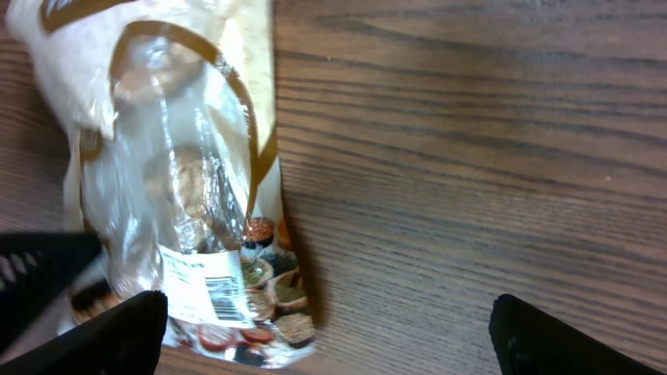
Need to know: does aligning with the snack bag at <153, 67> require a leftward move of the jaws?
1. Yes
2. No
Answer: 1
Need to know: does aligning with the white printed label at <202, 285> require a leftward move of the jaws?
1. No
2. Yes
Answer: 2
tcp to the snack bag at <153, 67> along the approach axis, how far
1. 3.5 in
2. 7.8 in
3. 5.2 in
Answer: 1
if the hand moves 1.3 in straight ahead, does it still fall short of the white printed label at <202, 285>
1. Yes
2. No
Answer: 1
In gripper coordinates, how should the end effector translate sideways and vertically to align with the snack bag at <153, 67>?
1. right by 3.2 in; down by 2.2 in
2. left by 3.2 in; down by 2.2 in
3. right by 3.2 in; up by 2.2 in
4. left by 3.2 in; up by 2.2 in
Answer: 4
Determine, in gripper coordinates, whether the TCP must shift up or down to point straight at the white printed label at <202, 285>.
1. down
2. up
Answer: 1
